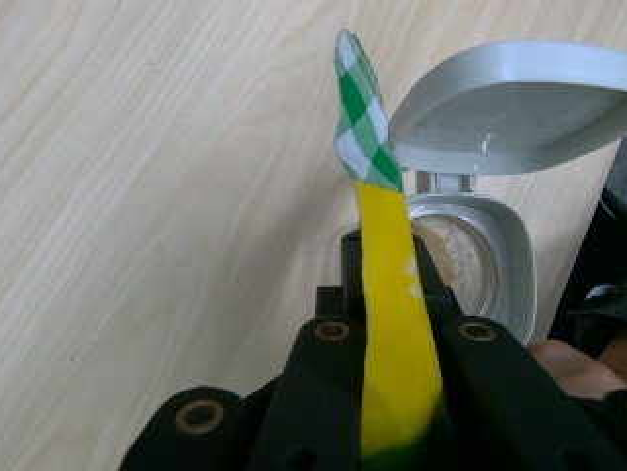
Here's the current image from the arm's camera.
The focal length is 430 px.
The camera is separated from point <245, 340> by 26.1 centimeters.
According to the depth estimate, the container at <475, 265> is 20.3 centimeters from the camera.
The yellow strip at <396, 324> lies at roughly 7.2 centimeters from the camera.
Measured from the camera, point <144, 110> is 26.6 centimeters away.
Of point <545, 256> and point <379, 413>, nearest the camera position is point <379, 413>.
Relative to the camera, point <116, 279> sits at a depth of 25.5 centimeters.
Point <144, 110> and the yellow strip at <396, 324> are 24.5 centimeters apart.
